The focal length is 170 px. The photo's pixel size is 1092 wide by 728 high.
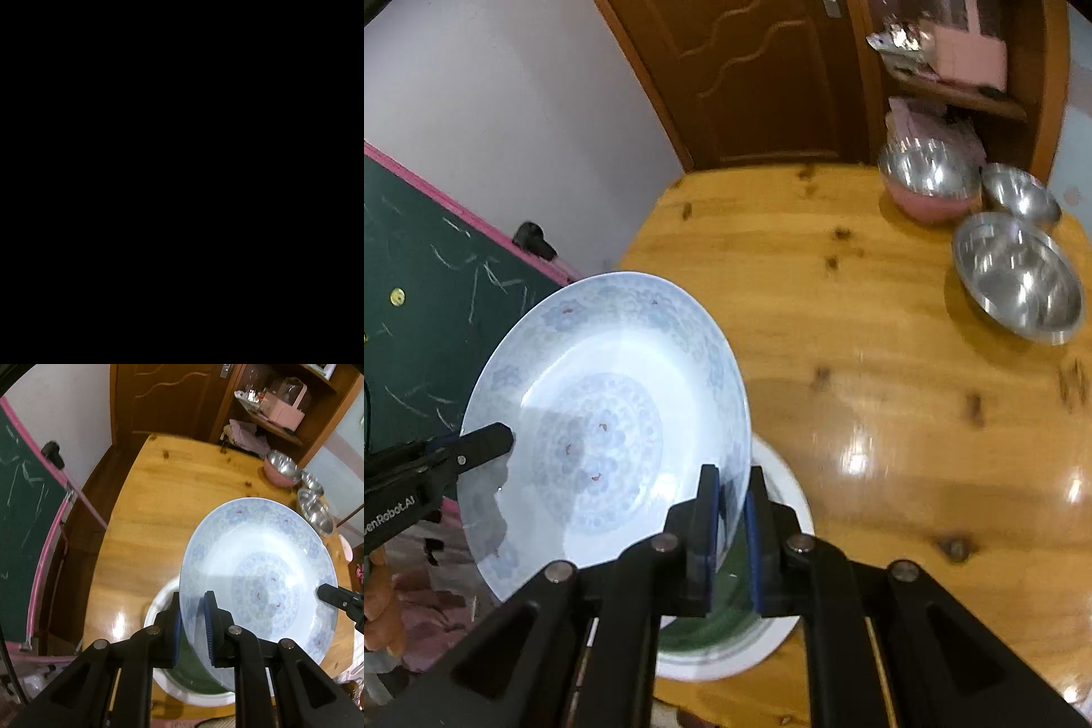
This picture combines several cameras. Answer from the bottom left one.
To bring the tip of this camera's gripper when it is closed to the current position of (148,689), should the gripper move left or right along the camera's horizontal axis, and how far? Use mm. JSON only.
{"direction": "left", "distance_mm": 19}

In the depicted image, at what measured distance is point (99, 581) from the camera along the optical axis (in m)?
0.244

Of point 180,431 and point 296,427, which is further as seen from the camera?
point 180,431

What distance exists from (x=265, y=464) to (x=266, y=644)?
0.461m

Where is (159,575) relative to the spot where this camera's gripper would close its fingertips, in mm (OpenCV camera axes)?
(-41, 4, 134)

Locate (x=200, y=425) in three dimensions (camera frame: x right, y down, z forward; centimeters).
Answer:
(13.7, -96.4, 112.8)

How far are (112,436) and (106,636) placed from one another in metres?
1.571

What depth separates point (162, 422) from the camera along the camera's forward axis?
1.128m

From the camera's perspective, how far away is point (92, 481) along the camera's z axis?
3.640 ft

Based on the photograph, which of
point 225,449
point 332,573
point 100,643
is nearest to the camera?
point 100,643

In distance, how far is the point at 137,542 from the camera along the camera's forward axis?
0.281 metres

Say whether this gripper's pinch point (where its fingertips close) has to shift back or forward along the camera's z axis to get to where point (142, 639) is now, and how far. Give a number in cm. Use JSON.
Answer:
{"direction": "back", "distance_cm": 5.9}

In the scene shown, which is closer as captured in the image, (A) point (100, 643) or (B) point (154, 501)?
(A) point (100, 643)

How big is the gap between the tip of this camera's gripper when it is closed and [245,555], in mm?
63

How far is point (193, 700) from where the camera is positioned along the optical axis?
165 millimetres

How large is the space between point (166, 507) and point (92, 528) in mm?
846

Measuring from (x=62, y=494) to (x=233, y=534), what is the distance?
0.521 m

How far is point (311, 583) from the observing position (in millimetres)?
146

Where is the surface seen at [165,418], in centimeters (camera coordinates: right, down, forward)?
(-14.4, -101.3, 108.3)

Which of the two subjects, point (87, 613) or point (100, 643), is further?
point (87, 613)

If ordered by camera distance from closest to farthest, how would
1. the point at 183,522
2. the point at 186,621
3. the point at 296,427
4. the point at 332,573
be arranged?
1. the point at 186,621
2. the point at 332,573
3. the point at 183,522
4. the point at 296,427

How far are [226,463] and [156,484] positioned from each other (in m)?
0.214

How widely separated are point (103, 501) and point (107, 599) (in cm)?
102.3

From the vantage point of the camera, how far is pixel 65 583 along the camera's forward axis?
2.641 ft

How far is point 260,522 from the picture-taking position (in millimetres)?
156

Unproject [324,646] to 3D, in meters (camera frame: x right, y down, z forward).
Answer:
(0.139, 0.097, 0.103)

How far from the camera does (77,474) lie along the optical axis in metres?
0.906
